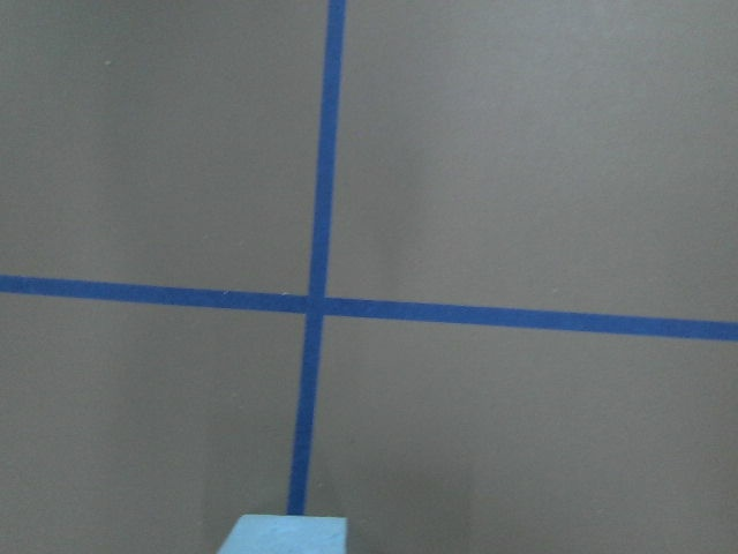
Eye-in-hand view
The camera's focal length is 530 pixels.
What's the depth to the point at 412,186 (cm)? Use a full sentence.
From the viewpoint of this photo, the point at 412,186 is 31.0 cm away.
Could you work out the distance between the point at 412,186 and the point at 46,526 (cm)? Use a full sentence.
The estimated distance from the point at 46,526 to the point at 412,186 is 29.5 cm.
Guess how far the point at 298,360 is from the lens. (Unit: cm) Use a full sentence.
The point at 298,360 is at a depth of 31.0 cm.
I'd like to know the distance between the point at 19,300 and the point at 174,439. (Unit: cm) Use a full sentence.
A straight line from the point at 19,300 to the point at 174,439 would be 12.6 cm long.
Determine the distance from the point at 382,361 to the point at 298,360. (Unit: cm) Use a full sentence.
Measured point to point, the point at 382,361 and the point at 298,360 are 4.9 cm apart.
What's the camera's distance to the point at 46,526 (cm)? Use a full sentence.
From the lens, the point at 46,526 is about 31.4 cm away.
